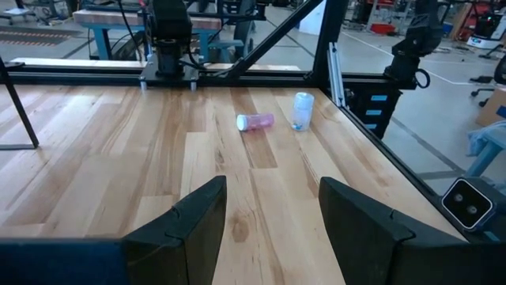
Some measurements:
<question>Estimate the distance between the fingertips and the small pink bottle at (250,122).</question>
<answer>approx. 332 mm</answer>
